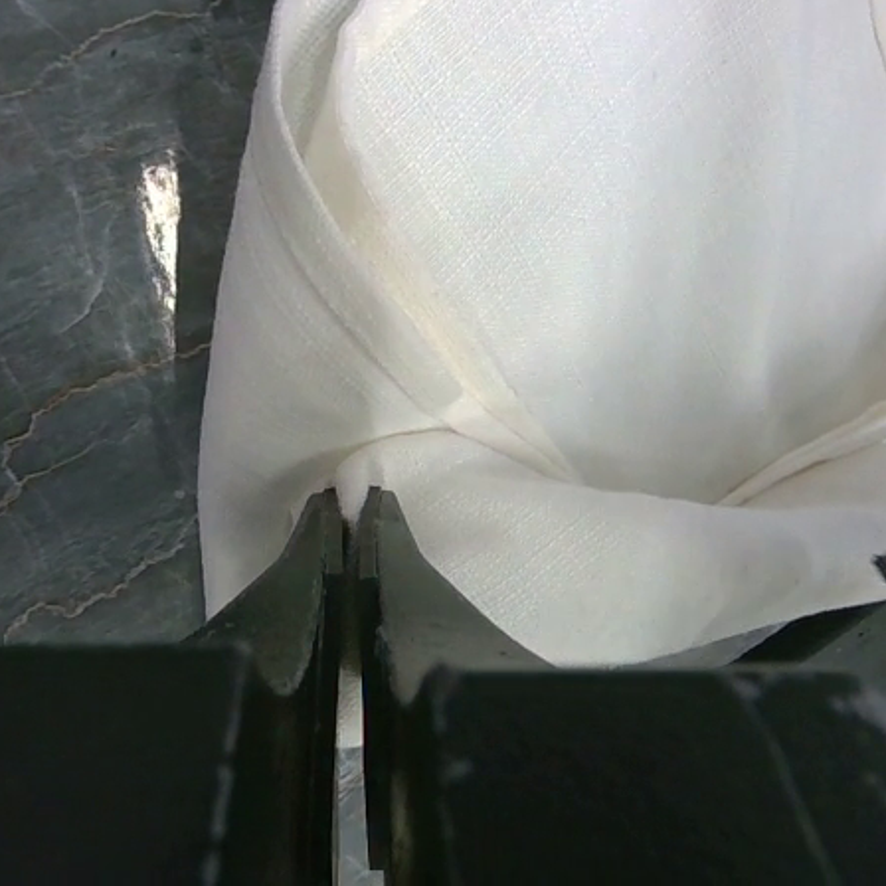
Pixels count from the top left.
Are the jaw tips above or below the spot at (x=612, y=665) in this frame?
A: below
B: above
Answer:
B
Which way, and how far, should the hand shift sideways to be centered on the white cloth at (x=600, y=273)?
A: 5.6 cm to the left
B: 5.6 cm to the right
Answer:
B
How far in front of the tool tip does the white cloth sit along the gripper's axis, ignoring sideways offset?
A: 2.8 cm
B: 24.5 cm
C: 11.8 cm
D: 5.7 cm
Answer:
D
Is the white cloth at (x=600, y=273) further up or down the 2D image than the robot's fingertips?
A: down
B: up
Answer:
B
